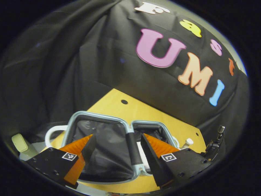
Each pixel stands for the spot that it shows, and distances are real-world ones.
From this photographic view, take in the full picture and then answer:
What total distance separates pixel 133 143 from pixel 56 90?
0.65 m

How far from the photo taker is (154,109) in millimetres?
707

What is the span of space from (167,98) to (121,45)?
0.57 metres

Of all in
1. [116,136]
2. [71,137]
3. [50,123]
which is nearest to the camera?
[71,137]

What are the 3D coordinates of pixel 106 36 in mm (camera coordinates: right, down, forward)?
(-152, -512, 468)

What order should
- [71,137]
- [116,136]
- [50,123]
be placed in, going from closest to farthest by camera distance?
[71,137] → [116,136] → [50,123]

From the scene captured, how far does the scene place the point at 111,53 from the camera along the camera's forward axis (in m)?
0.55

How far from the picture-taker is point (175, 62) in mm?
518

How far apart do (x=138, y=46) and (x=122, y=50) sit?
11.7 centimetres

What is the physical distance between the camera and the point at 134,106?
0.63 m

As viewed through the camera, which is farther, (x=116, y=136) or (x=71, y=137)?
(x=116, y=136)

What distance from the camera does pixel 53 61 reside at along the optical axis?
33.9 centimetres

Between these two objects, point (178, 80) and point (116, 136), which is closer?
point (116, 136)

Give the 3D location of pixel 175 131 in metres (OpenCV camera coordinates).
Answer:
(0.336, 0.274, 0.539)

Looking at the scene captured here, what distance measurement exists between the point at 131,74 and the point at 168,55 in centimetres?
31.9

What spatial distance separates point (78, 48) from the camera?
0.47m

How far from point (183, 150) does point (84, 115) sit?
32.5 cm

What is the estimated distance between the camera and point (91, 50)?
513 mm

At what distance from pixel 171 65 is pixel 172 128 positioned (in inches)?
20.36

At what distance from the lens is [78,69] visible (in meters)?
0.57

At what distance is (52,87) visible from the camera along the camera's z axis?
0.43 meters

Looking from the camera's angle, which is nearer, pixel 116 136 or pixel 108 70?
pixel 116 136

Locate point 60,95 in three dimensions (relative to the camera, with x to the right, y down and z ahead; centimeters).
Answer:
(-55.2, -3.1, 53.2)
